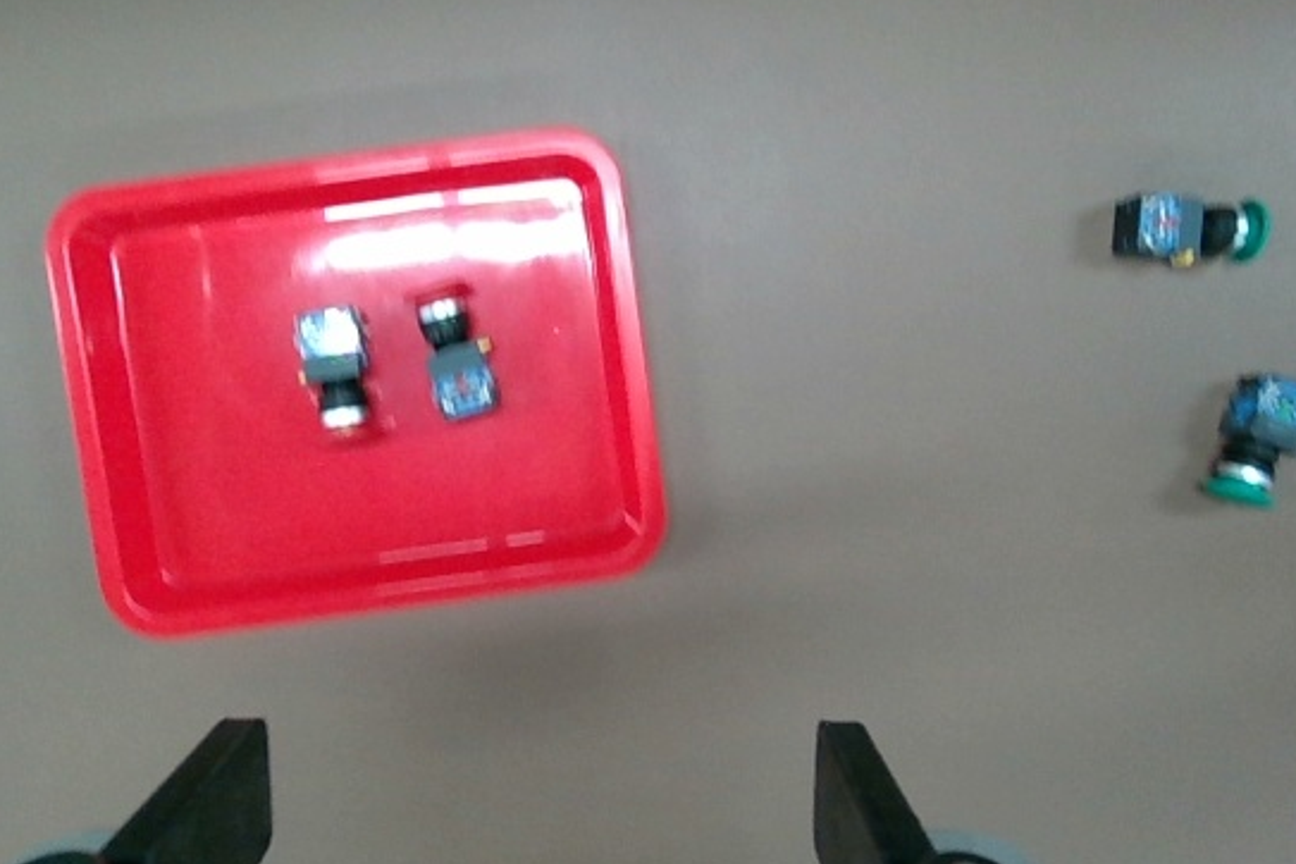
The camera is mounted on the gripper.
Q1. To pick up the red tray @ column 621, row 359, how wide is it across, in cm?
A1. about 33.4 centimeters

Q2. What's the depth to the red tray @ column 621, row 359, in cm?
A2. about 53.9 centimeters

